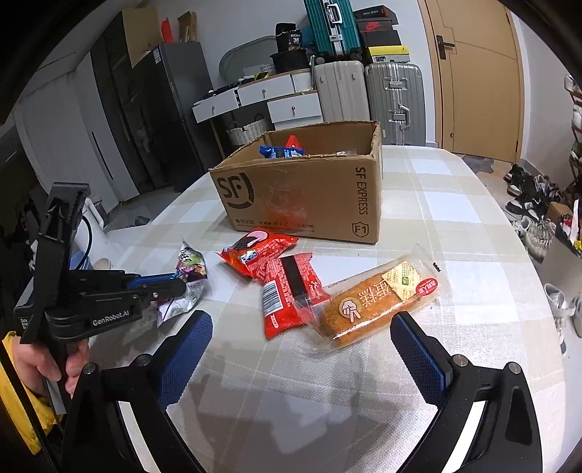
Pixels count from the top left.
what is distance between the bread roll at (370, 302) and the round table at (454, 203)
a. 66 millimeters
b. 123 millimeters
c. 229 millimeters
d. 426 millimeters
c.
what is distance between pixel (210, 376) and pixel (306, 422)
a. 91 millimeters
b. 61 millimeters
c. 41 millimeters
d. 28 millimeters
a.
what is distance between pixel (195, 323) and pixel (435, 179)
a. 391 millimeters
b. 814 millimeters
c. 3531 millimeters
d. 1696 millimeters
a.
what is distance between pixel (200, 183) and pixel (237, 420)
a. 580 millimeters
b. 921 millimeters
a.
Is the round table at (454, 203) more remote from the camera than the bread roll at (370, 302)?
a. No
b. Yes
b.
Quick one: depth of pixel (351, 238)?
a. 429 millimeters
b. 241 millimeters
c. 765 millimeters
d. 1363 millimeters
b.
